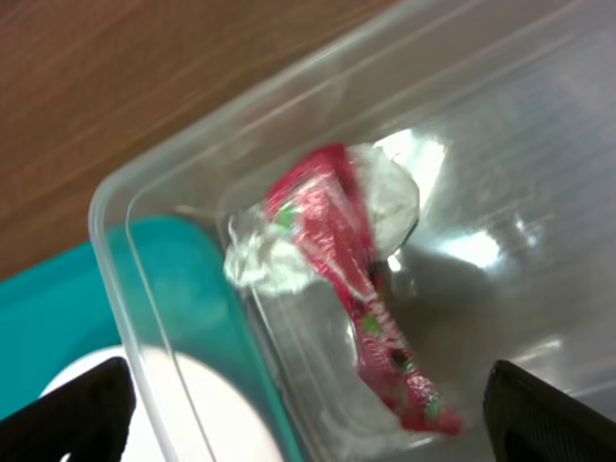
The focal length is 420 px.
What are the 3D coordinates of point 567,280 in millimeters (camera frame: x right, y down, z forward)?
(132, 25, 210)

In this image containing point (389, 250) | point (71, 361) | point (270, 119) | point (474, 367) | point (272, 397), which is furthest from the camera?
point (71, 361)

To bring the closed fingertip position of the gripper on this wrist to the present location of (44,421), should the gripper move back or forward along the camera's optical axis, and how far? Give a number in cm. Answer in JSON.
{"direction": "back", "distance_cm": 3.0}

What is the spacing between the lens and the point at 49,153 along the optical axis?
0.964 feet

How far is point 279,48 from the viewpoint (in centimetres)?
25.3

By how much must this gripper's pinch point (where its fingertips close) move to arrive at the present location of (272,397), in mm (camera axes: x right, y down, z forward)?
(-20, 62, 146)

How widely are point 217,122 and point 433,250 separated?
0.136 meters

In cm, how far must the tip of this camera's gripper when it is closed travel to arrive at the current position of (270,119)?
10.3

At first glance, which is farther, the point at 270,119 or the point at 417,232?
the point at 417,232

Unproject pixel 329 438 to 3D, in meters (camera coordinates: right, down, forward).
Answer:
(0.012, 0.118, 0.237)

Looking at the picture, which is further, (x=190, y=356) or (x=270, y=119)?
(x=190, y=356)

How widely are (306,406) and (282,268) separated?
3.62 inches

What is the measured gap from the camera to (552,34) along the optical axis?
0.683ft

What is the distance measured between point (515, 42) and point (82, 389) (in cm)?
23.5

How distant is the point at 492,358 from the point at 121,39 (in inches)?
12.01

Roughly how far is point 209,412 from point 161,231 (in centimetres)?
11.4

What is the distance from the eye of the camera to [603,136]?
0.206 m

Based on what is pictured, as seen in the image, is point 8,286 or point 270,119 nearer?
point 270,119

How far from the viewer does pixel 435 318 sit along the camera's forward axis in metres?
0.226

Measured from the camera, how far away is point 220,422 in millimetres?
247

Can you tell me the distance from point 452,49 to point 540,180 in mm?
81

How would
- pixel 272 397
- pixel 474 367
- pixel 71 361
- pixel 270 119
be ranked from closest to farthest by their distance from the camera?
pixel 270 119, pixel 474 367, pixel 272 397, pixel 71 361

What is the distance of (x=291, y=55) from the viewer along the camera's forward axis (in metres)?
0.251

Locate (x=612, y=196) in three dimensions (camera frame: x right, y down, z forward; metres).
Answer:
(0.151, -0.017, 0.205)

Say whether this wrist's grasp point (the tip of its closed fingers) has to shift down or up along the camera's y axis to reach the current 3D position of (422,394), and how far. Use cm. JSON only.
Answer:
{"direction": "down", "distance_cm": 3.7}

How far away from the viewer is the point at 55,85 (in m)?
0.293

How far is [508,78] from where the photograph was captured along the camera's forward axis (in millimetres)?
216
